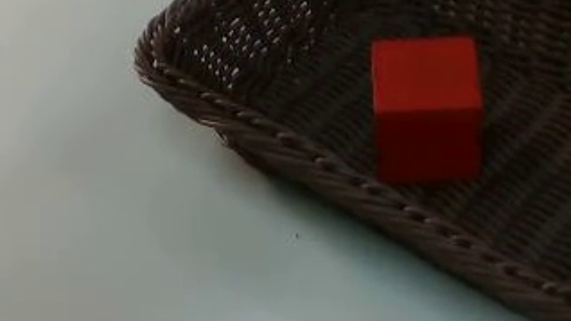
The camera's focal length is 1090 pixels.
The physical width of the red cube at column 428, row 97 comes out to 4.8cm.
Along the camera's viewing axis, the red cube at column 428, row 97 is 49.8cm out.
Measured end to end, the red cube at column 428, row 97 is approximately 6.7cm.
